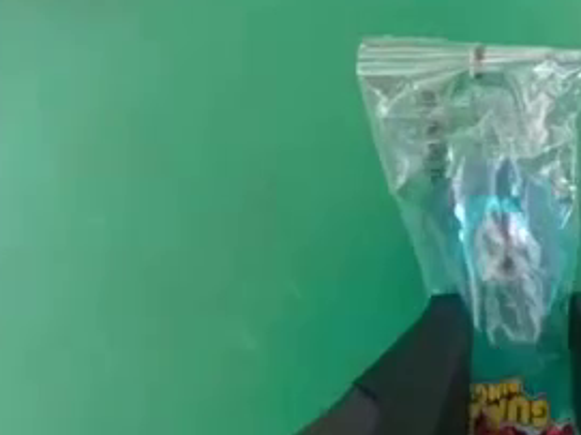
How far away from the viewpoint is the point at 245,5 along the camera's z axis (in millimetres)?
148

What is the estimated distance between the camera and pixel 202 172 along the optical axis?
0.492 ft

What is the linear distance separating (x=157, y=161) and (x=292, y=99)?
3.1cm

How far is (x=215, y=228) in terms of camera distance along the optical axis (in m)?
0.15

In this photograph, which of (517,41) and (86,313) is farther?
(86,313)

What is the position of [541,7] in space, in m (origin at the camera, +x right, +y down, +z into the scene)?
(0.049, -0.041, 0.129)

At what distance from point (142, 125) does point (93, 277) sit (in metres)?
0.03

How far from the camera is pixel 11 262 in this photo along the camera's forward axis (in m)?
0.16

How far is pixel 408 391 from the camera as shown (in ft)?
0.23

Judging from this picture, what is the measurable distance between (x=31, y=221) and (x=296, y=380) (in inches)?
2.59

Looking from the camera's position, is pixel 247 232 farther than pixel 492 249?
Yes

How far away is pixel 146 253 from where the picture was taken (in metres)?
0.15

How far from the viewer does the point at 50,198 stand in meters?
0.16

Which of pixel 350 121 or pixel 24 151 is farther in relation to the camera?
pixel 24 151

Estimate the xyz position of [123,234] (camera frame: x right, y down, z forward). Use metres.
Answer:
(-0.033, 0.004, 0.155)

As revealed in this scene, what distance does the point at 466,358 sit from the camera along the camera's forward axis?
85 mm

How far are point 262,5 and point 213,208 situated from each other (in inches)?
1.68
